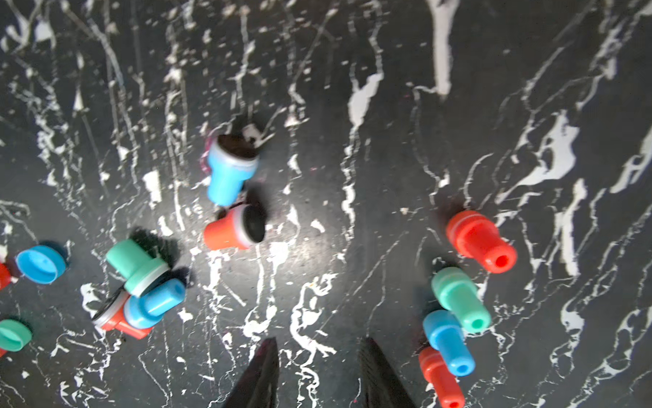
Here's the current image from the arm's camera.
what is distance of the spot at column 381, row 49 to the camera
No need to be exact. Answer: I'd estimate 14 cm.
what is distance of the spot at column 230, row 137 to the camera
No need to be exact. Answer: I'd estimate 14 cm.
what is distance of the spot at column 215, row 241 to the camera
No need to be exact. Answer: I'd estimate 15 cm.
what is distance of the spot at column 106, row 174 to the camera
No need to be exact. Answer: I'd estimate 16 cm.
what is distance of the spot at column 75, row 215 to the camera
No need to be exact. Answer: I'd estimate 17 cm.
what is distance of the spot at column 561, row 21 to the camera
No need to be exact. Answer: I'd estimate 13 cm.
